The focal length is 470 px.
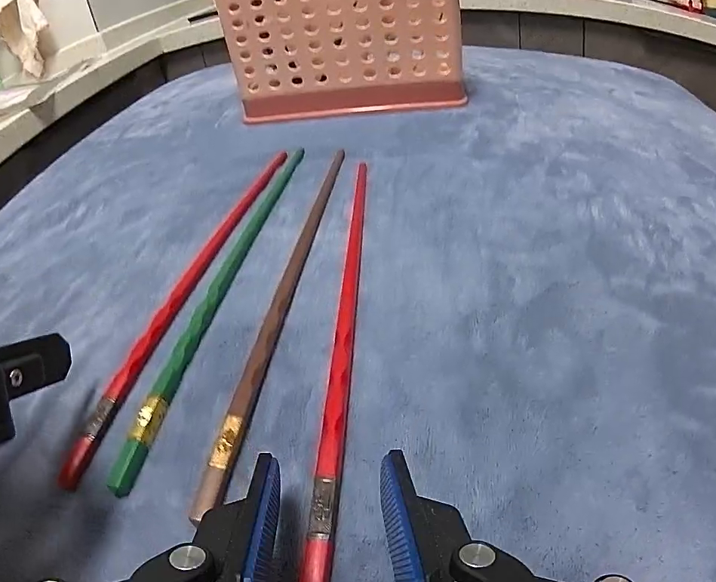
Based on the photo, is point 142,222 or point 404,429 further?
point 142,222

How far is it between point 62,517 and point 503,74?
1.597 feet

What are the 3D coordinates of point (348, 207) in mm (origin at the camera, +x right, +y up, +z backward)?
(-5, 45, -249)

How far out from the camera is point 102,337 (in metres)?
0.20

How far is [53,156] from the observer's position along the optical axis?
1.879 feet

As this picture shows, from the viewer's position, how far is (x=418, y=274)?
20.2 cm

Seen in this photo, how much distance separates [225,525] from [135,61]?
889 mm

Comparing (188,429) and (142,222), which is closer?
(188,429)

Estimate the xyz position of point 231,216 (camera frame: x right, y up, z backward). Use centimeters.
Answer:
(-7.0, 4.3, -25.2)

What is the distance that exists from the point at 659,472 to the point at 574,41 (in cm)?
82.7

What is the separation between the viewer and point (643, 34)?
25.39 inches

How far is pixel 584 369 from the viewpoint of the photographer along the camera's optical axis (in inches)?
6.08

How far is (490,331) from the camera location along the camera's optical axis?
17.3 cm

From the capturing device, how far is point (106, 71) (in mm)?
650

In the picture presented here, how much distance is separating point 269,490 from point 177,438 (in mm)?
68

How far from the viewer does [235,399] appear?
15.6 cm

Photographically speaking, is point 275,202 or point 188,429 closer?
point 188,429

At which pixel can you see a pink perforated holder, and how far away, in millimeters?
(348, 35), 316 millimeters
